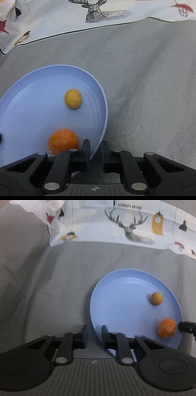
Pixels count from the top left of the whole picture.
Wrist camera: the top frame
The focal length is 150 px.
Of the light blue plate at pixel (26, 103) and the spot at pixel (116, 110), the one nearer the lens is the spot at pixel (116, 110).
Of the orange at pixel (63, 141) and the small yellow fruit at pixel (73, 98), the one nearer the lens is the orange.
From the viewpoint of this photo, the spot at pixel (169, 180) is 5.6 centimeters away.
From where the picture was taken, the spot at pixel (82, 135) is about 18.5 centimeters away.
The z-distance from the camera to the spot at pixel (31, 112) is 22.6 centimeters.
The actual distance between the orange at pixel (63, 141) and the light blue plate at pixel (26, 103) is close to 12.6 centimeters.
